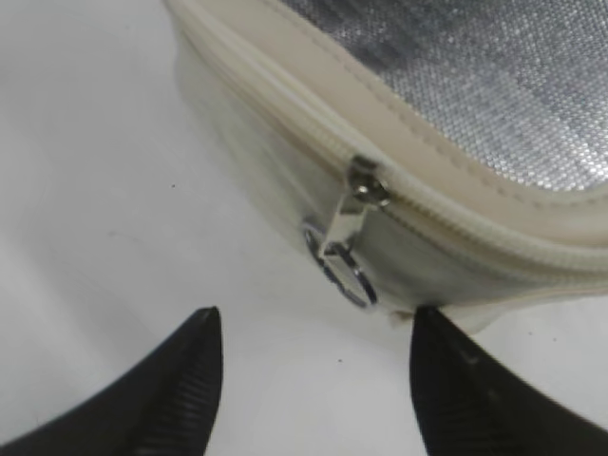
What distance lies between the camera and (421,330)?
0.107 metres

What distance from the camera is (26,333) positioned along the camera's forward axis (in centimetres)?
23.5

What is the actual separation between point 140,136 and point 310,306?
0.140 m

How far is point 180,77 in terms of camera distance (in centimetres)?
28.5

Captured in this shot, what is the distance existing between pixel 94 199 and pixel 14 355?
0.284 feet

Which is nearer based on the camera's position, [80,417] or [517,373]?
[80,417]

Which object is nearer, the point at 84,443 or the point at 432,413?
the point at 84,443

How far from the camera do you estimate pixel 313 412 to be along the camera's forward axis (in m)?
0.212

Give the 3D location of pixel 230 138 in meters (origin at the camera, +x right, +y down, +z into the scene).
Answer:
(-0.042, -0.042, 0.267)

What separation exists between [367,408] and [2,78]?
0.289m

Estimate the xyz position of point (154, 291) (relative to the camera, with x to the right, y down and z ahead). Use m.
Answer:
(-0.076, 0.040, 0.239)

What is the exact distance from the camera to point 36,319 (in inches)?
9.36

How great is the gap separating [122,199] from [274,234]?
0.088 metres

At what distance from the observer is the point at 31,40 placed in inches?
11.96

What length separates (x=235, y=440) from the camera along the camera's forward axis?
0.691 feet

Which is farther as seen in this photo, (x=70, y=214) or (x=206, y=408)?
(x=70, y=214)

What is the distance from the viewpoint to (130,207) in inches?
10.09
